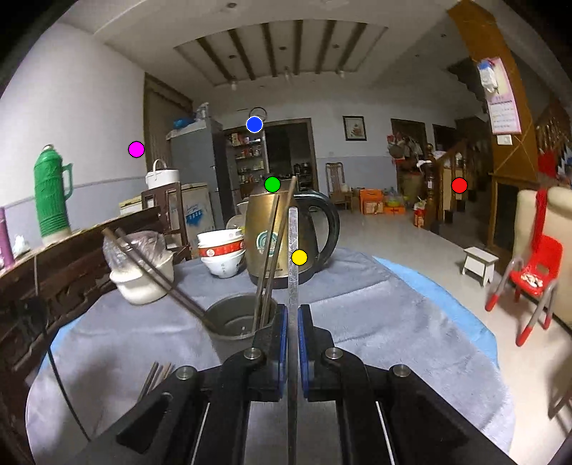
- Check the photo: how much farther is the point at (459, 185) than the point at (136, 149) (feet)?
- The front-to-back separation from the point at (136, 149) back to the point at (459, 185) is 1.9 ft.
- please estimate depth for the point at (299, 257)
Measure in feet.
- The distance from the camera to the point at (299, 257) is 1.5 ft.
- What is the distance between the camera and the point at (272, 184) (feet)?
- The point at (272, 184) lies at roughly 1.4 ft from the camera.
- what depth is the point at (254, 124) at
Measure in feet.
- The range from the camera to the point at (254, 124) is 13.2 ft.
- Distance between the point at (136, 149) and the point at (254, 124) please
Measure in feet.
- distance from the point at (136, 149) to the point at (254, 124) is roughly 9.4 ft
